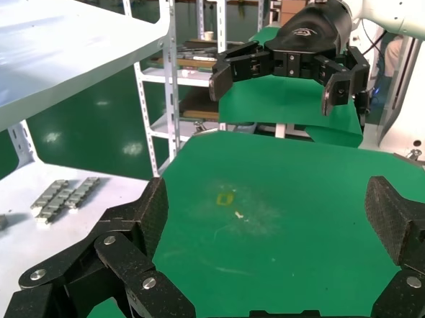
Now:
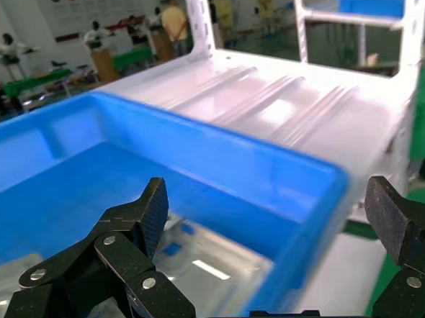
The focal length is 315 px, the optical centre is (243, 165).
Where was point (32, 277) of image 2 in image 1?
on the gripper
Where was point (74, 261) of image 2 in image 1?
on the gripper
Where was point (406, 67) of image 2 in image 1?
[164, 15]
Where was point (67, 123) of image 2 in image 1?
out of view
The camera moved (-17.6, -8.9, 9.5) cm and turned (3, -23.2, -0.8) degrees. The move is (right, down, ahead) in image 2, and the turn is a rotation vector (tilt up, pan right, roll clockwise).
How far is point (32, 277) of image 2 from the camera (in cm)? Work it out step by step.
Same point in image 1: it moves with the camera, so can't triangulate
Estimated depth ~ 9.2 cm
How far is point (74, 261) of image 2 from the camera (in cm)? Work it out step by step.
Same point in image 1: it moves with the camera, so can't triangulate
Estimated depth ~ 9.8 cm
